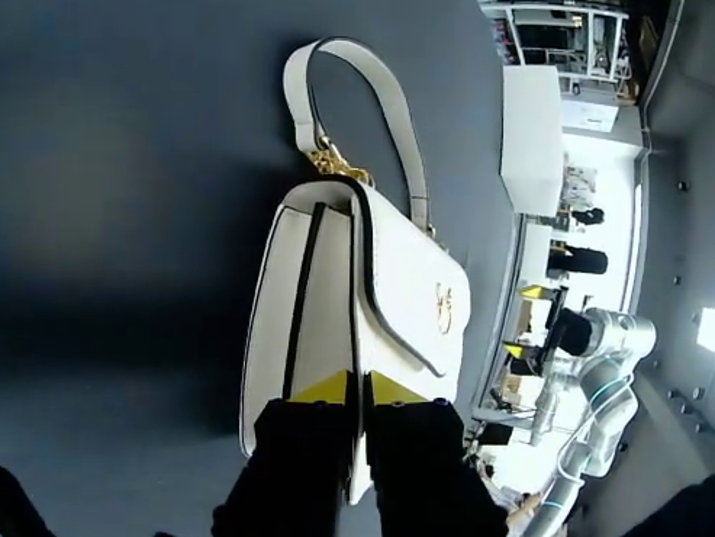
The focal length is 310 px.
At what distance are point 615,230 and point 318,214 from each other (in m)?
5.491

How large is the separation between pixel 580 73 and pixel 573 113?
0.952m

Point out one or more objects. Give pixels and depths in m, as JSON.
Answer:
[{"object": "handle", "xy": [395, 106], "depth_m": 0.207}]

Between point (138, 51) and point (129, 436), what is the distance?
0.527 feet

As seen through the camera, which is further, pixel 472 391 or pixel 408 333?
pixel 472 391

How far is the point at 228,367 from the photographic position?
140 mm

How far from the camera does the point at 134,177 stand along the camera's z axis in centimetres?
8.8

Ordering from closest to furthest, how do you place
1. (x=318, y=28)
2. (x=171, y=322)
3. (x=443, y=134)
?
1. (x=171, y=322)
2. (x=318, y=28)
3. (x=443, y=134)

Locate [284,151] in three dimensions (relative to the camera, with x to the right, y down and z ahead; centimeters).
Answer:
(-3.7, -5.9, 14.6)

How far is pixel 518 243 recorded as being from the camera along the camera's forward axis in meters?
1.302

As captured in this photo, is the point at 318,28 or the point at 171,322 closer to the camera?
the point at 171,322

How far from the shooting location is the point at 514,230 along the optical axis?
988mm

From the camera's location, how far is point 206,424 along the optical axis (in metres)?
0.130

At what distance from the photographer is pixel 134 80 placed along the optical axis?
0.075 metres

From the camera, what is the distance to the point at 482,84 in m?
0.437

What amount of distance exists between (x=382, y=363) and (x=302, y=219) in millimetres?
76

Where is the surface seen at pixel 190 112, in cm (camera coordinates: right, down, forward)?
(-6.8, -6.3, 10.0)

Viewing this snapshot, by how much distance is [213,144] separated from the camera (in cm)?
11.3
